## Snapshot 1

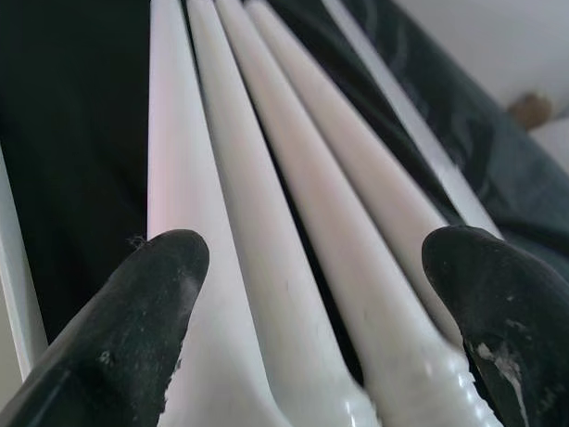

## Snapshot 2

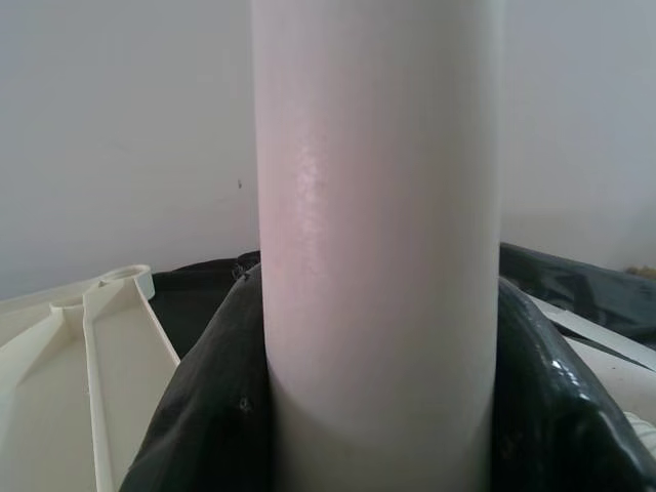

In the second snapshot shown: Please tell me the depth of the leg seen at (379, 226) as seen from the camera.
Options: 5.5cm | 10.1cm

5.5cm

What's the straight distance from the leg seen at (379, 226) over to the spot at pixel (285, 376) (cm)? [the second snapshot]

2.6cm

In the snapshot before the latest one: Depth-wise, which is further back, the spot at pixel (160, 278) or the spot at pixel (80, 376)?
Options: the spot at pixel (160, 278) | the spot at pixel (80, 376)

the spot at pixel (160, 278)

